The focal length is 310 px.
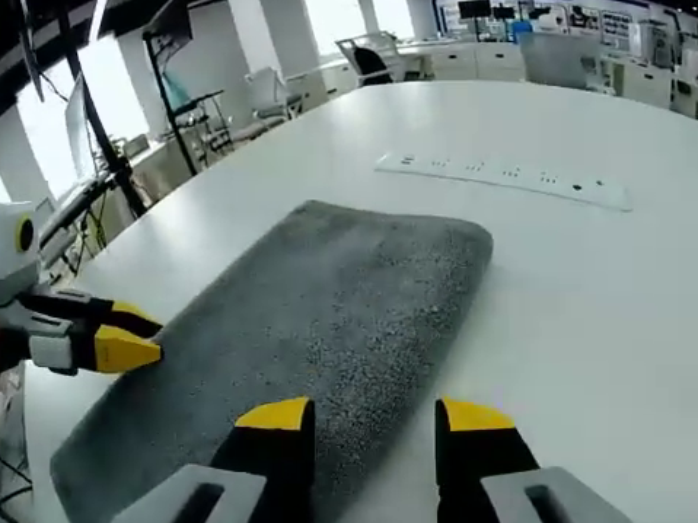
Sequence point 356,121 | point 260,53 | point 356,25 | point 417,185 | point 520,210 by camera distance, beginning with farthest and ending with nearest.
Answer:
point 356,25, point 260,53, point 356,121, point 417,185, point 520,210

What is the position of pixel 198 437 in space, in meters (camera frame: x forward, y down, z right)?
(0.129, 0.092, -0.080)

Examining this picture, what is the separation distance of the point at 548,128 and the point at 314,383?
45.4 cm

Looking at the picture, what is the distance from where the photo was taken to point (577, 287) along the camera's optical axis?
0.519ft

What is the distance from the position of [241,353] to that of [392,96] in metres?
0.724

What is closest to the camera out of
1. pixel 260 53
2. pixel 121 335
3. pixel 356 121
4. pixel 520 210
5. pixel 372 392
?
pixel 372 392

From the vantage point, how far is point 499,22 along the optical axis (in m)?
3.628

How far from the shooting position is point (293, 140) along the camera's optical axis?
571 millimetres

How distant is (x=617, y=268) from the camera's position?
15.6 centimetres

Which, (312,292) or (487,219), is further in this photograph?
(487,219)

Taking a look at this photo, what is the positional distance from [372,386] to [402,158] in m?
0.305

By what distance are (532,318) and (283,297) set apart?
0.483 ft

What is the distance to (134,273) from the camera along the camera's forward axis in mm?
342

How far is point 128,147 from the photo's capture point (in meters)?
2.163

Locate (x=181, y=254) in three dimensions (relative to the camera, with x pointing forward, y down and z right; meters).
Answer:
(0.336, -0.009, -0.204)

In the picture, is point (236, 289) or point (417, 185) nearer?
point (236, 289)

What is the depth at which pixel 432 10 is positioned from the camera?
4908 millimetres

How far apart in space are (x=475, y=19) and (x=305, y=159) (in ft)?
18.320

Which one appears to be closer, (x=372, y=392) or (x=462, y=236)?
(x=372, y=392)

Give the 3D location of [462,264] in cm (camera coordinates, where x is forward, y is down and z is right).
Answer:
(17.6, 0.2, 6.8)

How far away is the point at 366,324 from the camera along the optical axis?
0.532 ft

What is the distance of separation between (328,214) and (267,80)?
320.6cm

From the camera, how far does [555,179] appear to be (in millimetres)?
254
